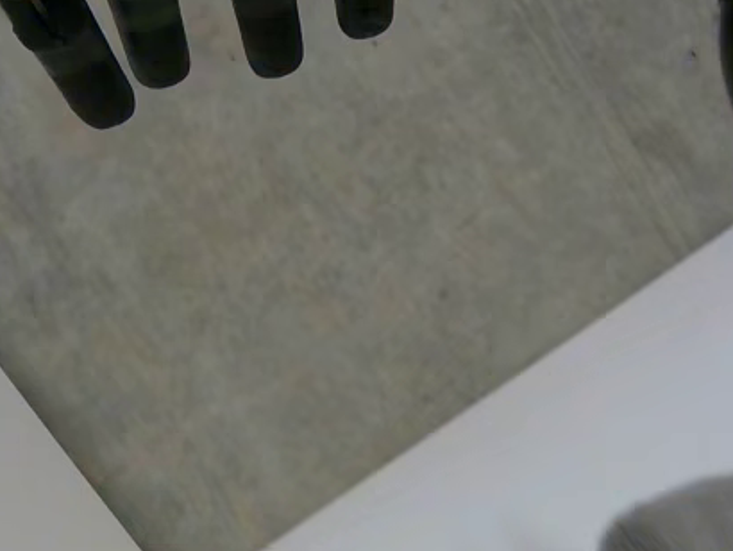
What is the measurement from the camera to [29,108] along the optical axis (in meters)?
0.608

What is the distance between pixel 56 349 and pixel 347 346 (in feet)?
0.849

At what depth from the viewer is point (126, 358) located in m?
0.627

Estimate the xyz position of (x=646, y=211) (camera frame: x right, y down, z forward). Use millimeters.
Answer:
(256, -58, 637)

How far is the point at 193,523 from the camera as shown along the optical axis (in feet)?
2.105

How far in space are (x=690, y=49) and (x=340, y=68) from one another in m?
0.315

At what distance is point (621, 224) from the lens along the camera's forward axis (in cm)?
63.7

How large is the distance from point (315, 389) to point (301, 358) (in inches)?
1.22

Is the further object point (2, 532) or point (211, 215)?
point (211, 215)

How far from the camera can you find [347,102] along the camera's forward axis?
619mm

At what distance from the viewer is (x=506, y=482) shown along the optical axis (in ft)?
1.560

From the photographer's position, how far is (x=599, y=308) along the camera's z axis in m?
0.641

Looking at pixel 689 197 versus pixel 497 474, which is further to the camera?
pixel 689 197

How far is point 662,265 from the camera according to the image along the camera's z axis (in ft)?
2.102

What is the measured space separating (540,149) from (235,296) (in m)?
0.303

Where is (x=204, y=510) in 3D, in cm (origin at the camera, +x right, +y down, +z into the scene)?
(-14.9, 21.7, 64.1)

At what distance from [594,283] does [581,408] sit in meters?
0.166

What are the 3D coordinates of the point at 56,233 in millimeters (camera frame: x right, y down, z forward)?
(-270, -36, 617)

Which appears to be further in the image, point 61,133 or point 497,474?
point 61,133

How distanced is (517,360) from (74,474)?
0.406 meters

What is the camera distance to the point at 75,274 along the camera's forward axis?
62.0 centimetres
